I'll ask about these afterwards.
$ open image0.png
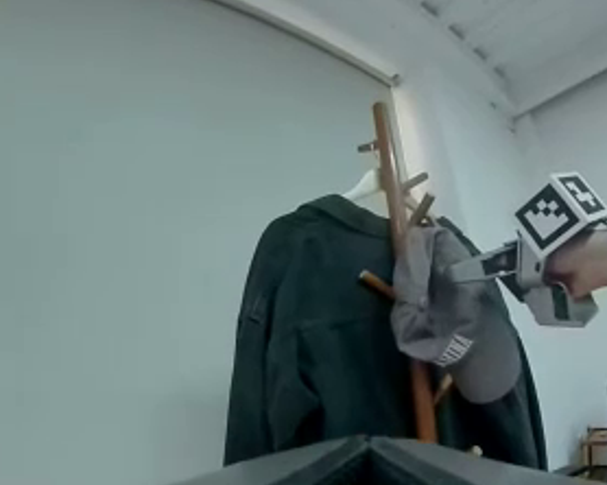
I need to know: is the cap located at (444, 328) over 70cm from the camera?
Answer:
Nope
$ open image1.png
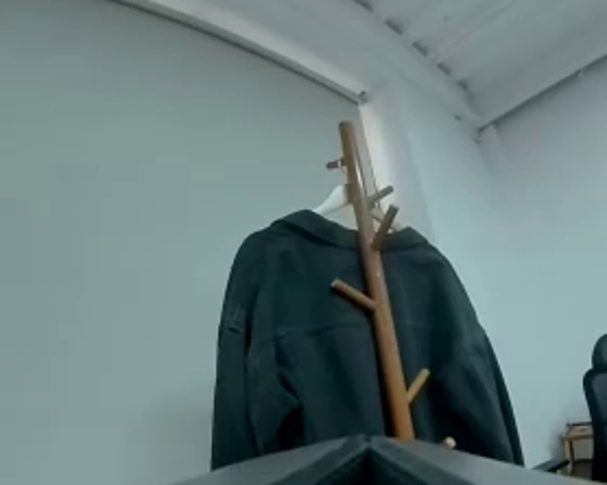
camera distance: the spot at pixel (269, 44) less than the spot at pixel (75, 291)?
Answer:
Nope
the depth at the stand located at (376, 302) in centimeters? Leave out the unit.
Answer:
56.7
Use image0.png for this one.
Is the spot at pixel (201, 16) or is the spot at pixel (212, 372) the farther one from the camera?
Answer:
spot at pixel (201, 16)
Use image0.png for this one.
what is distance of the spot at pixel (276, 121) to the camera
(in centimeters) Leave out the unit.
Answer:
127.5
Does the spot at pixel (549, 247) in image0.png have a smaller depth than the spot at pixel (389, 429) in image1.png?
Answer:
Yep
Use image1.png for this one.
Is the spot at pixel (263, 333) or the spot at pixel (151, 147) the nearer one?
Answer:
spot at pixel (263, 333)
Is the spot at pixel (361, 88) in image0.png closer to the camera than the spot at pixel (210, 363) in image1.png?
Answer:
Nope
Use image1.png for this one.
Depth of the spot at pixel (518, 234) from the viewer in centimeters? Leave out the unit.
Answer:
203.4
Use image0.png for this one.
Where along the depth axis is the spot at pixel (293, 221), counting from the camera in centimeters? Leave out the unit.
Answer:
52.3
